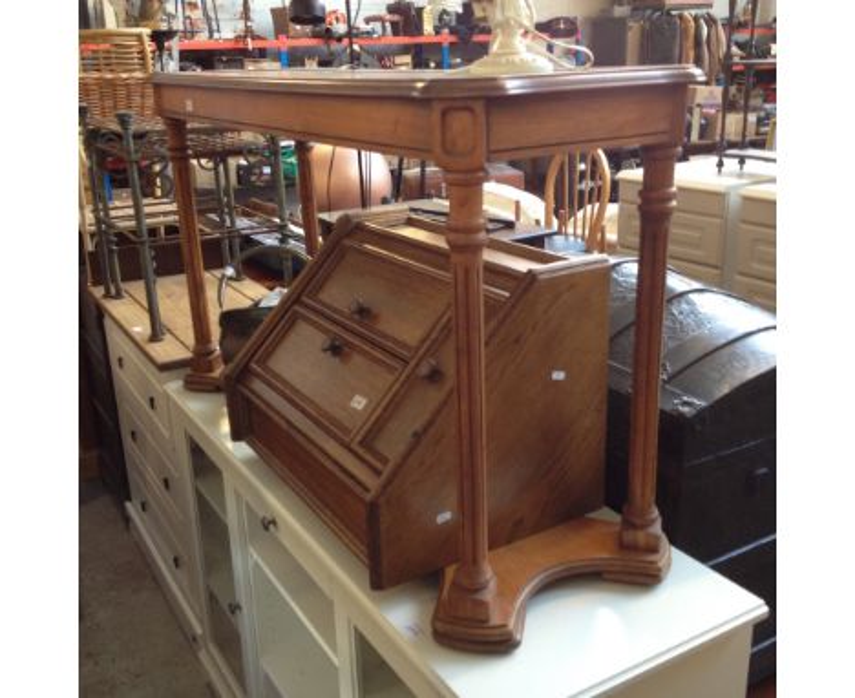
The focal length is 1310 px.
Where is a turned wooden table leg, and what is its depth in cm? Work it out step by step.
Location: (468, 401)
Opposite edges: (464, 174), (472, 620)
Size in the image = √((472 − 464)² + (620 − 174)²) = 446 px
True size ≈ 60.1 cm
Depth = focal length × true size / size in the image = 1310 × 60.1 / 446 = 176.5 cm
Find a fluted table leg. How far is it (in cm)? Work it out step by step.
Location: (647, 351)
Opposite edges: (640, 549), (662, 147)
Size in the image = √((662 − 640)² + (549 − 147)²) = 403 px
True size ≈ 60.0 cm
Depth = focal length × true size / size in the image = 1310 × 60.0 / 403 = 195.0 cm
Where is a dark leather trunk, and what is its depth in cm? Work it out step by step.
Location: (706, 432)
Opposite edges: (673, 274), (760, 676)
Size in the image = √((760 − 673)² + (676 − 274)²) = 411 px
True size ≈ 68.8 cm
Depth = focal length × true size / size in the image = 1310 × 68.8 / 411 = 219.3 cm
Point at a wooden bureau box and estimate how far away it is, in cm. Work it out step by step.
Location: (401, 391)
Opposite edges: (229, 399), (605, 384)
Size in the image = √((605 − 229)² + (399 − 384)²) = 376 px
True size ≈ 58.6 cm
Depth = focal length × true size / size in the image = 1310 × 58.6 / 376 = 204.2 cm
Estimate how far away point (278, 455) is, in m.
2.290
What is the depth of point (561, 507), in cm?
207.7
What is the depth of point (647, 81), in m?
1.779
